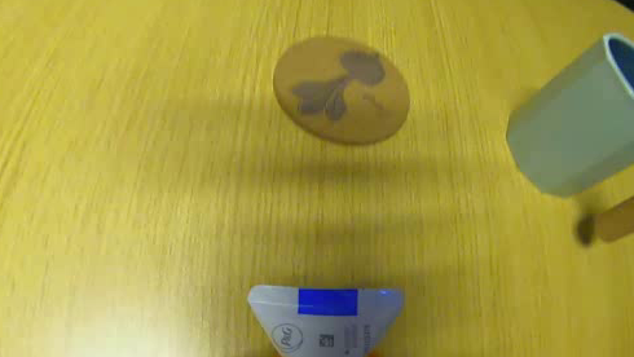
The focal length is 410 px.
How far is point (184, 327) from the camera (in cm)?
16.1
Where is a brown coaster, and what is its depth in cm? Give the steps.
Position in the image: (342, 89)
Endpoints: (275, 74), (408, 107)
Apparent size = √((408 - 275)² + (107 - 74)²) = 137 px
True size ≈ 8.2 cm
Depth = focal length · true size / apparent size = 410 · 8.2 / 137 = 24.5 cm
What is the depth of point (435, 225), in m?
0.217
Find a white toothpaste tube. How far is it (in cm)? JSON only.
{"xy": [325, 322], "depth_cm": 12.2}
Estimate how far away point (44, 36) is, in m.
0.203
